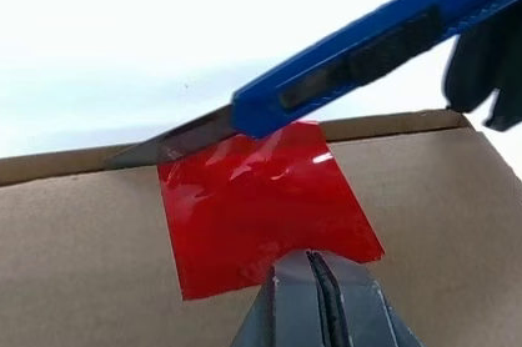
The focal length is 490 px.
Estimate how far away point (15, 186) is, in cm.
11.0
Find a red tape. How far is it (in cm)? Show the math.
Pixel: (246, 201)
Opposite edges: (169, 227), (349, 188)
Apparent span = sqrt((349 - 169)^2 + (227 - 188)^2) = 184 px
True span ≈ 4.5 cm
Distance from the camera = focal length * true span / apparent span = 490 * 4.5 / 184 = 12.0 cm
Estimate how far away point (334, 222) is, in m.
0.115
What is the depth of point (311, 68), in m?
0.114
